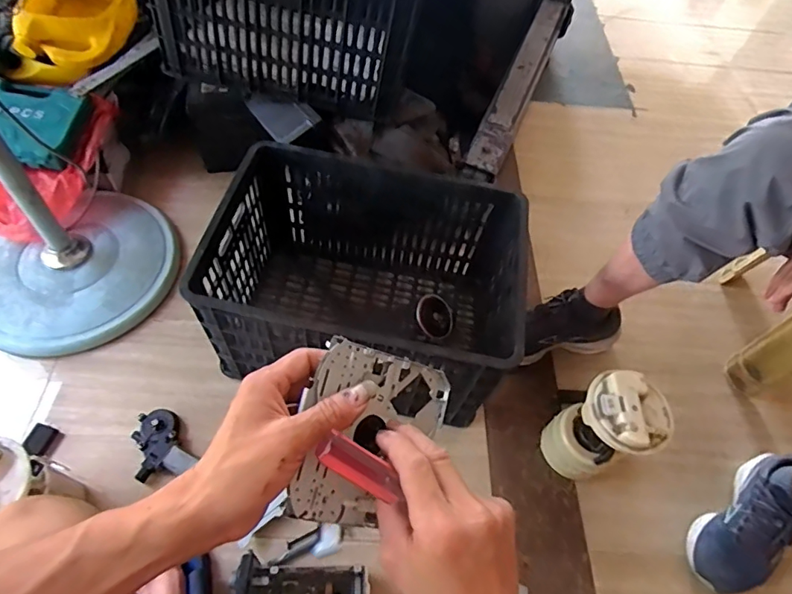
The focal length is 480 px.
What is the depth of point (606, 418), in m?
0.719
